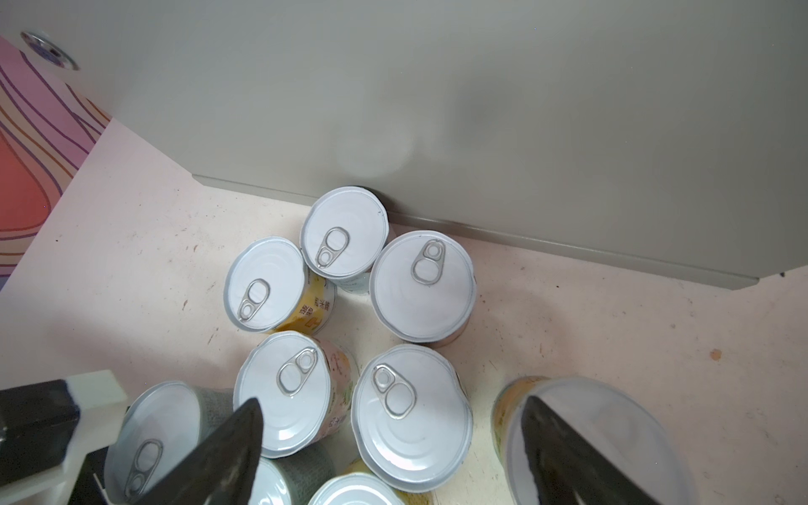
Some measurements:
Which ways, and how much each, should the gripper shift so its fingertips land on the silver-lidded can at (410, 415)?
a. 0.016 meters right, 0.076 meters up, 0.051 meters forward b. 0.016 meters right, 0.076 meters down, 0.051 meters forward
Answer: b.
